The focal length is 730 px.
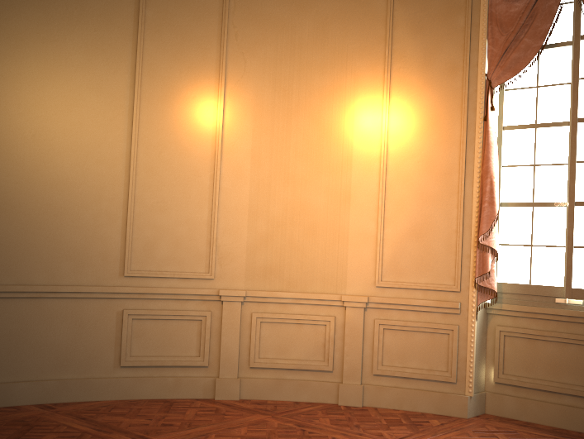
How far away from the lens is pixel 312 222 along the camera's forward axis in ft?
20.0

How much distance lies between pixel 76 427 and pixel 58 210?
168 cm

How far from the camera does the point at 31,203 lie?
5.70 metres

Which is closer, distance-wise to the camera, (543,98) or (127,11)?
(543,98)

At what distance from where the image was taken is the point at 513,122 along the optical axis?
5.75 metres

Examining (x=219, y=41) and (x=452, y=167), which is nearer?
(x=452, y=167)

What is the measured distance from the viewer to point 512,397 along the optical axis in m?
5.58

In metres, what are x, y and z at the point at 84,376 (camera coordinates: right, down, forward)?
(-1.60, 1.22, 5.85)

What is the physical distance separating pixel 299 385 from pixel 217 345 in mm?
747

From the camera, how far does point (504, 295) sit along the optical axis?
18.7 feet

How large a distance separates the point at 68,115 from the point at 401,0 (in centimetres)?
281

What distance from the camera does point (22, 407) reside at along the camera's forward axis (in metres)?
5.55

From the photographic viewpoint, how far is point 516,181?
5.70 metres

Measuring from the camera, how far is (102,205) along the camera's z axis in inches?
233

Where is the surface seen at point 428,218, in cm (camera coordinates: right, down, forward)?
(109, -1, 582)

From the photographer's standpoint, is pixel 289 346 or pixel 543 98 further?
pixel 289 346

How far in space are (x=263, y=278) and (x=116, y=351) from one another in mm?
1284

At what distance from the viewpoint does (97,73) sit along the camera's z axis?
592 centimetres

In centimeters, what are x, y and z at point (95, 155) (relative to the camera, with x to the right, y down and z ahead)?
(-153, -50, 590)

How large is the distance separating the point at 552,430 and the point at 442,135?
7.89 feet

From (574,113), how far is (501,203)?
92 cm
